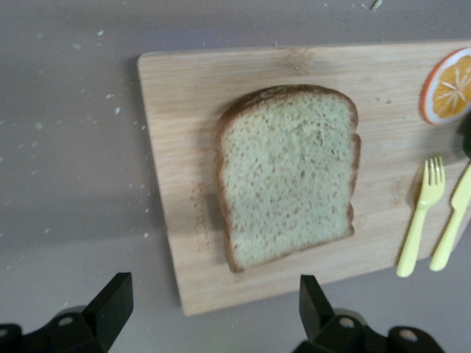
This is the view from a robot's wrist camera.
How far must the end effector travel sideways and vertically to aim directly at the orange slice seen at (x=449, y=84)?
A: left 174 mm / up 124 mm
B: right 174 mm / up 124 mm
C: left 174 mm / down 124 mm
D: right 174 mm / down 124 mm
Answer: B
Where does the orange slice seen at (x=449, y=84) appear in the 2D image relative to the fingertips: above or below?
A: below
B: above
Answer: B
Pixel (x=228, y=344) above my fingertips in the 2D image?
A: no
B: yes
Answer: A
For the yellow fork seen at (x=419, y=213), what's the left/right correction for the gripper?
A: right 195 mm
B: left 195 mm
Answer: A
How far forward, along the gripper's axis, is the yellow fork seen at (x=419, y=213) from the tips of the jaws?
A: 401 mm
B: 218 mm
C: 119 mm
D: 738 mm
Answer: C
